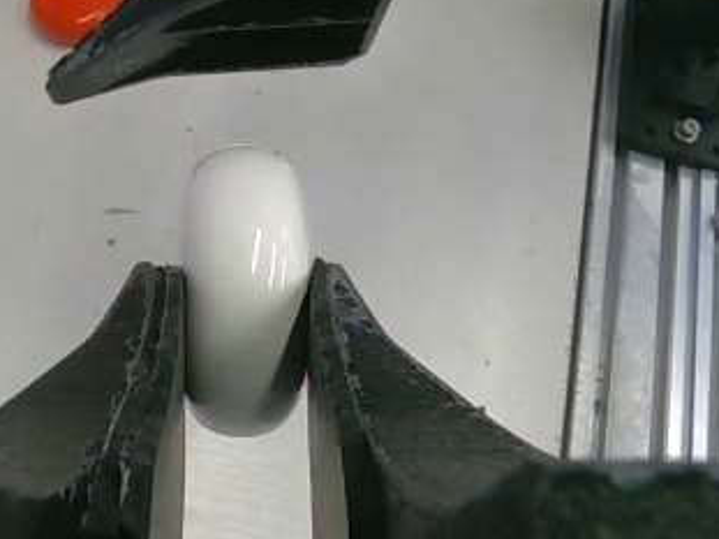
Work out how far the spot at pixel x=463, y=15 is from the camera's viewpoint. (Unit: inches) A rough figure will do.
21 inches.
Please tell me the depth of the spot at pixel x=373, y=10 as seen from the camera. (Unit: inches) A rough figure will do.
8 inches.
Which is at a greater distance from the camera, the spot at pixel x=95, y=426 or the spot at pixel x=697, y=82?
The spot at pixel x=697, y=82.
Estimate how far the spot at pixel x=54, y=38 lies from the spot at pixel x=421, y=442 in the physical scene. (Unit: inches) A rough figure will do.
17 inches.
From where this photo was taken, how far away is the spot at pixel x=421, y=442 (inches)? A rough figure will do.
3 inches.
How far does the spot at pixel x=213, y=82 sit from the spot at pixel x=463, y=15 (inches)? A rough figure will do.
6 inches.
